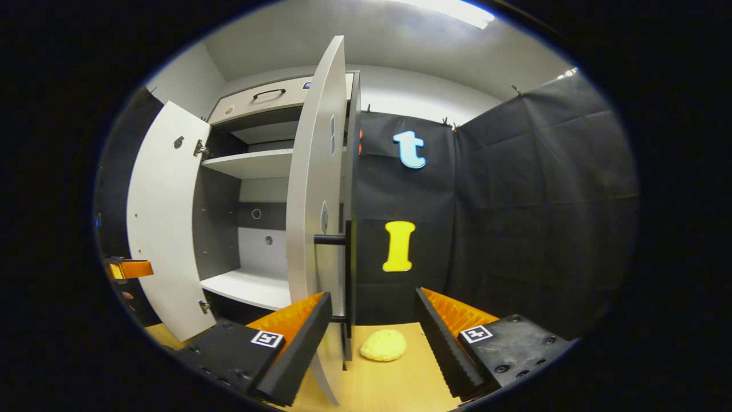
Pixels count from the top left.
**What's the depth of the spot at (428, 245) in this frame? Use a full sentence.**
The distance between the lens and the spot at (428, 245) is 95.4 cm.

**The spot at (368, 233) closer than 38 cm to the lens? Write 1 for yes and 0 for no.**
0

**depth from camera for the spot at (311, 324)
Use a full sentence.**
In this image, the depth of the spot at (311, 324) is roughly 8.8 cm.

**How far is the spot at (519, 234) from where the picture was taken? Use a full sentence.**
The spot at (519, 234) is at a depth of 57.0 cm.

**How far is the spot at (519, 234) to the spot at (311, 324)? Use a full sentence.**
The spot at (519, 234) and the spot at (311, 324) sit about 83.3 cm from each other.

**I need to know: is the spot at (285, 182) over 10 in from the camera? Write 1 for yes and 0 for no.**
1

